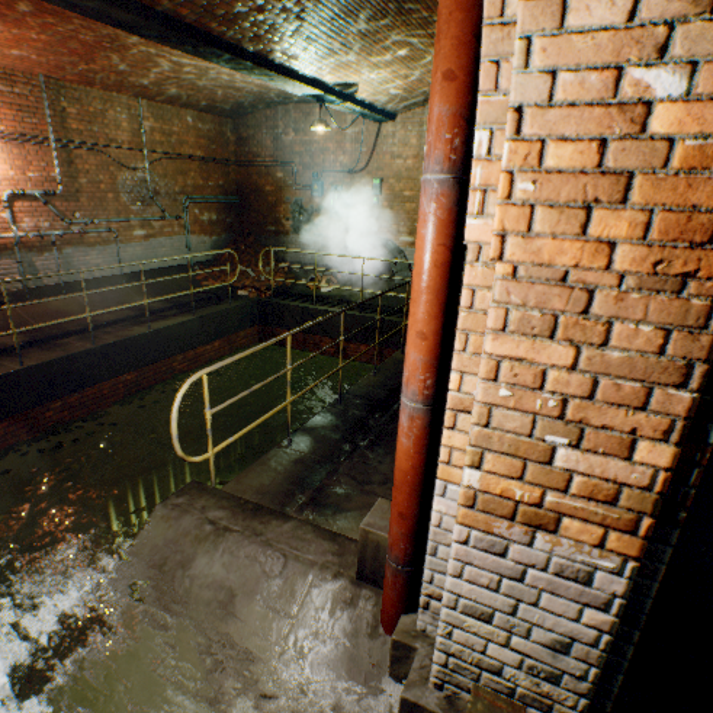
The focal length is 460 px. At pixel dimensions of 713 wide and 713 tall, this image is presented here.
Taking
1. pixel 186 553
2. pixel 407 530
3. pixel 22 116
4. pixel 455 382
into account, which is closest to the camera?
pixel 455 382

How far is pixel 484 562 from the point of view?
193cm

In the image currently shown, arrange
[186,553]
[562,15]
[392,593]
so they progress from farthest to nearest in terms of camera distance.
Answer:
[186,553] → [392,593] → [562,15]

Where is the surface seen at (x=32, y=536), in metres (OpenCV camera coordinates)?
(-5.50, 3.07, 7.51)

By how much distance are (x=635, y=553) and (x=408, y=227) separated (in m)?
11.4

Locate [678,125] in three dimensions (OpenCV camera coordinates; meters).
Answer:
(0.81, -0.58, 1.25)

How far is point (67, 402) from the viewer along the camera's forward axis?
775 cm

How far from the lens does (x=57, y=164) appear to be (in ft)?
30.0

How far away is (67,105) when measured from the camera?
364 inches

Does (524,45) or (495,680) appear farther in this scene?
(495,680)

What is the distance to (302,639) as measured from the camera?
9.13 feet

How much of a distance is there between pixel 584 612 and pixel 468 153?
6.09ft

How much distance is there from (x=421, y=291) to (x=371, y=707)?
2285 millimetres

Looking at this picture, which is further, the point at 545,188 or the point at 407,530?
the point at 407,530

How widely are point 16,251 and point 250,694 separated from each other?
30.5ft

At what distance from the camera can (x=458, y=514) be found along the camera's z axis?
1.92 metres

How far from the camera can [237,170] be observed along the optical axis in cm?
1402

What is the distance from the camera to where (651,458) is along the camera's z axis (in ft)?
5.11

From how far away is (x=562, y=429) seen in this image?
1.65 m

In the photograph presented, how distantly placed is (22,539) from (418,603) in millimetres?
7682

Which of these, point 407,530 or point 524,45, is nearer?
point 524,45

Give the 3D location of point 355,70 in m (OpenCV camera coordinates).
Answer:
(-0.04, -4.83, 8.20)

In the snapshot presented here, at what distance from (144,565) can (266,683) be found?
129 cm
